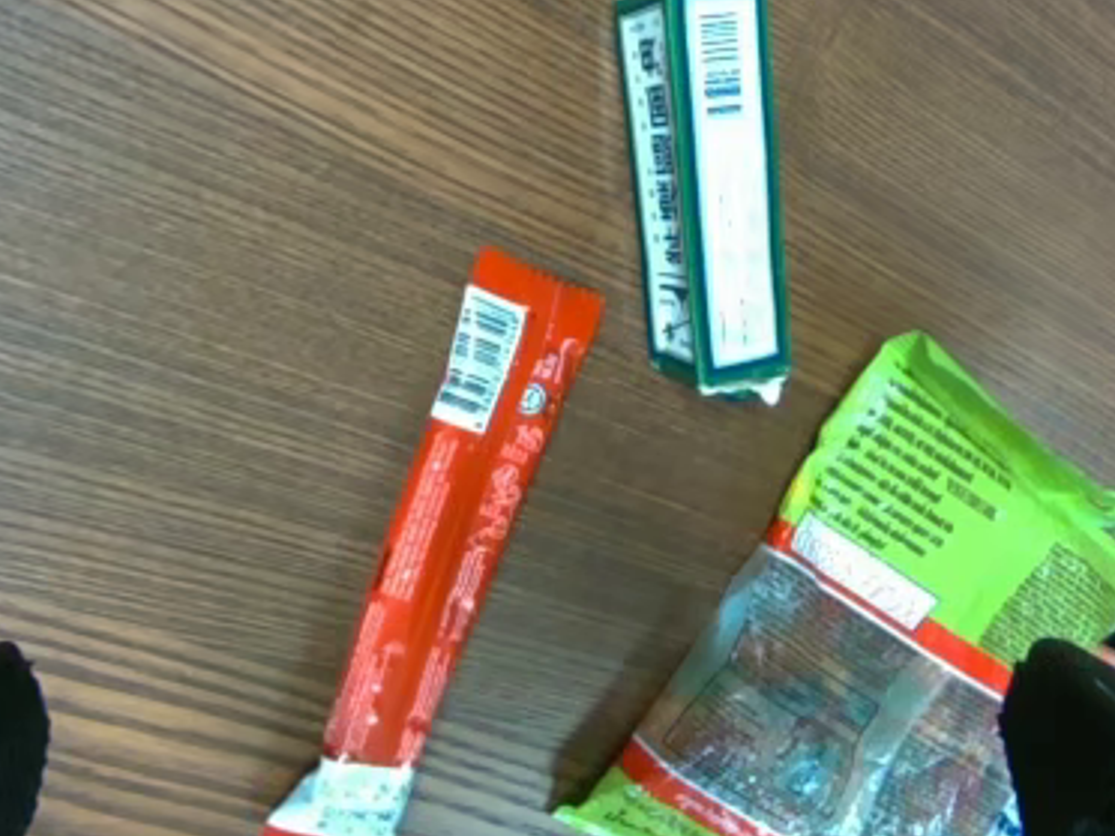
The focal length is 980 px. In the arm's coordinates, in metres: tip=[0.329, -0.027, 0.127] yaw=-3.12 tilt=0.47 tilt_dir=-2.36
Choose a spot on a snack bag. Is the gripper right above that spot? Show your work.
Snack bag: pixel (532, 316)
Spot straight below the gripper: (313, 412)
Error right in the picture ≈ 0.052 m
Error up in the picture ≈ 0.022 m
Picture right, in the arm's axes = (cos(yaw), sin(yaw)) = (cos(-3.12), sin(-3.12)) = (-1.000, -0.022)
Picture up, in the arm's axes = (-sin(yaw), cos(yaw)) = (0.022, -1.000)
Move = error right · picture right + error up · picture up = 0.052 · (-1.000, -0.022) + 0.022 · (0.022, -1.000) = (-0.052, -0.023) m
New position = tip + move = (0.329, -0.027) + (-0.052, -0.023) = (0.277, -0.050) m
Distance to move = √((-0.052)² + (-0.023)²) = 0.057 m
Lined up (within 0.02 m)? 0.057 ≥ 0.02, so no
